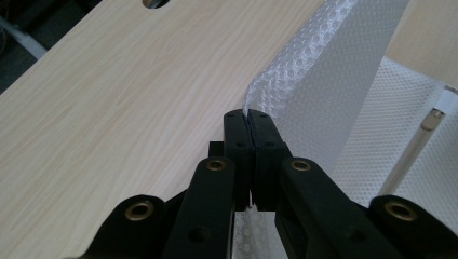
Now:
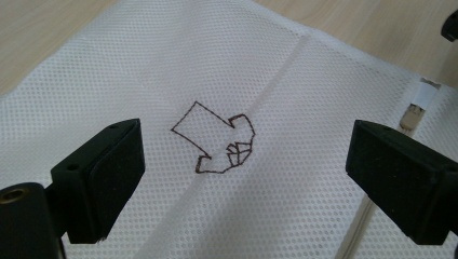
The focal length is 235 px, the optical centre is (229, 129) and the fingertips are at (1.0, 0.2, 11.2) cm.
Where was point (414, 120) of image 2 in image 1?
[435, 122]
